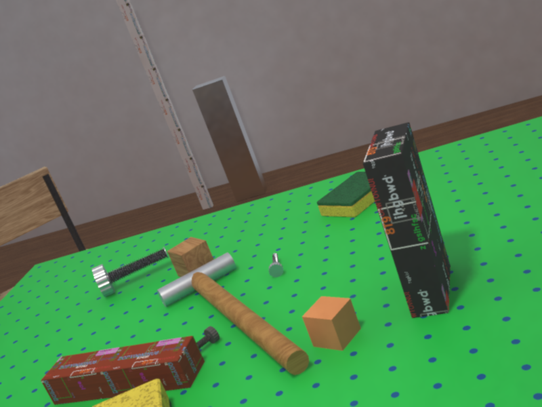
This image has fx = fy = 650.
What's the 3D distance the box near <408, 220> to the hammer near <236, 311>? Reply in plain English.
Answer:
About 24 cm apart.
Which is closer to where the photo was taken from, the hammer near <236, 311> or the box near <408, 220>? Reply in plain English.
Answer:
I'd say the box.
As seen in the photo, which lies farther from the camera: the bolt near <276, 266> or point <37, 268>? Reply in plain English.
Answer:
The farther one is point <37, 268>.
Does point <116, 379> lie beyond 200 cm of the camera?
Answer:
nope
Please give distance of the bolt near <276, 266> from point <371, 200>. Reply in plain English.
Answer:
Somewhere around 20 cm.
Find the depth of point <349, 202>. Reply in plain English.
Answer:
It's roughly 93 cm from the lens.
